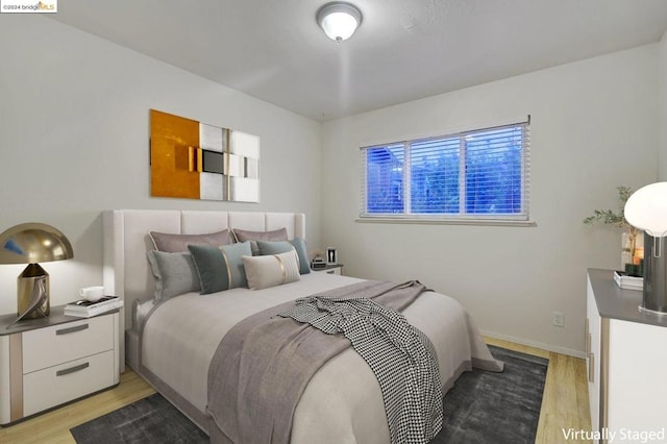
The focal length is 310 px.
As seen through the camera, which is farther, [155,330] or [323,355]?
[155,330]

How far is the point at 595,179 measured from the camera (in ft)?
8.68

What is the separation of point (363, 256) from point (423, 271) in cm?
82

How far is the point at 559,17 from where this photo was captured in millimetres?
2111

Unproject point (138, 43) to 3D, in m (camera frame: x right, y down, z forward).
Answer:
(-1.55, -1.42, 2.49)

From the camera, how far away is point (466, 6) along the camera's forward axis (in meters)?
2.03

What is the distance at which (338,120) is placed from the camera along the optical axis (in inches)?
170

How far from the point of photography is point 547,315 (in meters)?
2.88

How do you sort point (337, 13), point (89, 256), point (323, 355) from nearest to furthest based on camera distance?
point (323, 355)
point (337, 13)
point (89, 256)

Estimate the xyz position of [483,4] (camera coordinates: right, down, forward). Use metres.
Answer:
(0.96, -1.39, 2.00)

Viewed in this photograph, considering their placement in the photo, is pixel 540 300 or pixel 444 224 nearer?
pixel 540 300

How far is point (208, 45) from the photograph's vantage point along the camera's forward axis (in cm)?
250

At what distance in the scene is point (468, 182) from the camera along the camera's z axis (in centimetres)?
336

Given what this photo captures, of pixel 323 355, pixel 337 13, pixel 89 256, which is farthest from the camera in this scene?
pixel 89 256

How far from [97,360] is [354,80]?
3.11 metres

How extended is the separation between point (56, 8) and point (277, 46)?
1.45 m

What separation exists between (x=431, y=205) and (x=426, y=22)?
6.31 ft

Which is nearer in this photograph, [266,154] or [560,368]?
[560,368]

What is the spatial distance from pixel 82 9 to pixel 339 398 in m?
2.85

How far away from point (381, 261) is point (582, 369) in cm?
209

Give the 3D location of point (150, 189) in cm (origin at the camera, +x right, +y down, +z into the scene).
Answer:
(-160, -29, 274)

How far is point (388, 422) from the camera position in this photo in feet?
4.51

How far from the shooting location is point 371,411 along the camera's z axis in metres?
1.32
